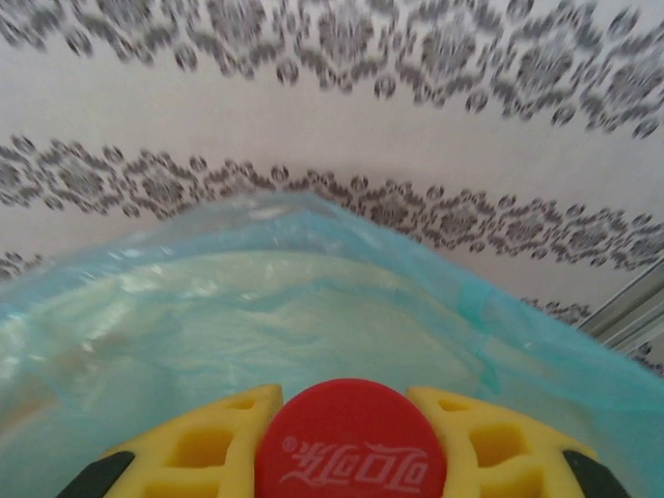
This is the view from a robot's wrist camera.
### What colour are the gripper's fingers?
They are yellow with black tips.

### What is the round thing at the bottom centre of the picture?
It looks like a bottle cap with white lettering on it.

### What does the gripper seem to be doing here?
It seems to be holding a capped bottle over a plastic bag, perhaps to drop it in.

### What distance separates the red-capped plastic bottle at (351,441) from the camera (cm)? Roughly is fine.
6 centimeters

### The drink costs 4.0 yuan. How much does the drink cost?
The drink costs 4.0 yuan.

